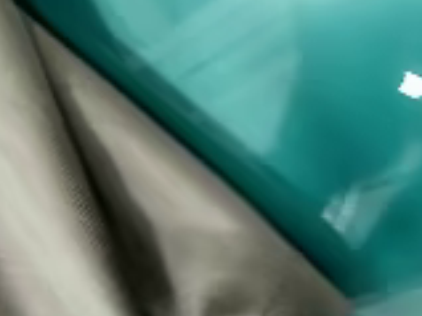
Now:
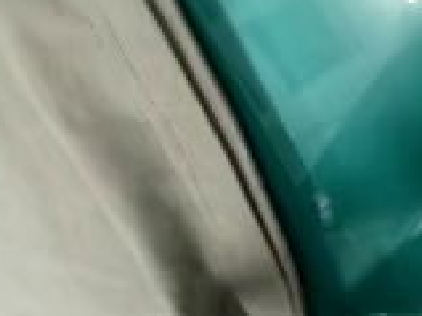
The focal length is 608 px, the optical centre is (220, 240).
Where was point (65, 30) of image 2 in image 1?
out of view
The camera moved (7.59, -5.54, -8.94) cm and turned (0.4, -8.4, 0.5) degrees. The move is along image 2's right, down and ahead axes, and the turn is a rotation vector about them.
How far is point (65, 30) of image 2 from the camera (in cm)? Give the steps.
In image 1: out of view, so can't triangulate
Depth by eye ≈ 13.3 cm
